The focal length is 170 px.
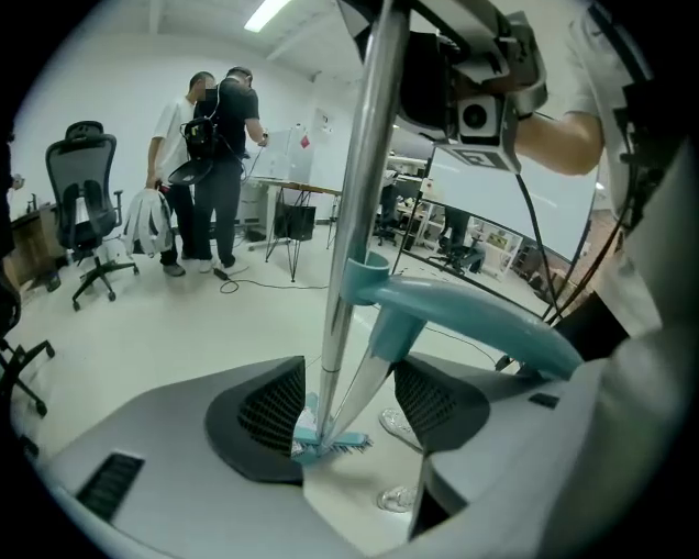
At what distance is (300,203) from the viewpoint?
193.5 centimetres

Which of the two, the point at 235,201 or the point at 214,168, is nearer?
the point at 214,168

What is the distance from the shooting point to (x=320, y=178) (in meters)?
2.79

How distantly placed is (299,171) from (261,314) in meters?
2.12

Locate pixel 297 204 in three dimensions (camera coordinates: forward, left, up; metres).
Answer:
(1.905, 0.654, 0.934)

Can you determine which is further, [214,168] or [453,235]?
[453,235]

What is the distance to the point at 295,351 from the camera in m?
0.77

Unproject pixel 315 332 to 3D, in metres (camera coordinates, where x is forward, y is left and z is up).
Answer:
(0.911, 0.191, -0.302)

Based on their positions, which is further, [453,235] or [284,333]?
[453,235]

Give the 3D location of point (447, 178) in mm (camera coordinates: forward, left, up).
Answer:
(953, -697, 713)

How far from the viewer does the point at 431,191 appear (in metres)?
1.04

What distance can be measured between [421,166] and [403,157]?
44.7 centimetres

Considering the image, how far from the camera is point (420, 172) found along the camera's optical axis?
127.94 inches

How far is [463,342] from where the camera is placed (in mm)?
1071

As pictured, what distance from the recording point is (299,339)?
83.5 centimetres

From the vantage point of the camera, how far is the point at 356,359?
31.77 inches

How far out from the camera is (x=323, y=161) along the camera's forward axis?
8.741 feet

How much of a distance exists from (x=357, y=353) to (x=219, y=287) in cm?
104.3

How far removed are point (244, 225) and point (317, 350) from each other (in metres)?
2.34

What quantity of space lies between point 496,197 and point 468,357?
111.2cm

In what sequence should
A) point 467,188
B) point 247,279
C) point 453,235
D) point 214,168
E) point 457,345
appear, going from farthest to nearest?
point 453,235
point 247,279
point 457,345
point 467,188
point 214,168

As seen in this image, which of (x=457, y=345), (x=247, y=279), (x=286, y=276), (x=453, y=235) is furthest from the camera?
(x=453, y=235)

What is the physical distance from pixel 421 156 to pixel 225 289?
463.3cm
